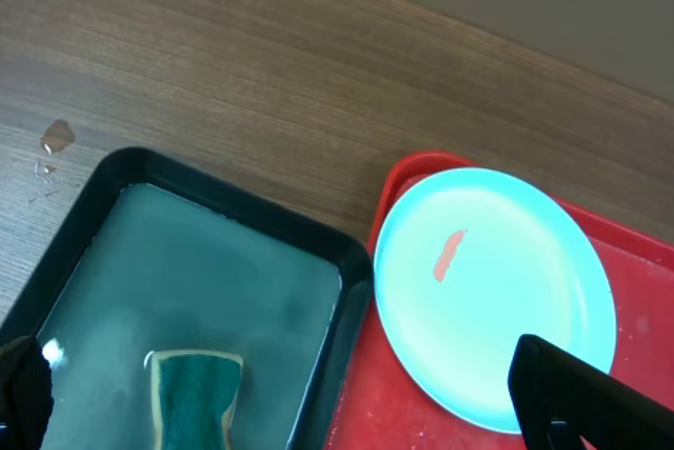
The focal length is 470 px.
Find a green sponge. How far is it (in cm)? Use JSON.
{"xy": [196, 375], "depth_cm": 27.1}
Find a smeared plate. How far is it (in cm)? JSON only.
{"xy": [477, 232], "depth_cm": 35.8}
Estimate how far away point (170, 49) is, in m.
0.373
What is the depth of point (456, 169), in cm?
36.3
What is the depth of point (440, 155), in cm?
36.7
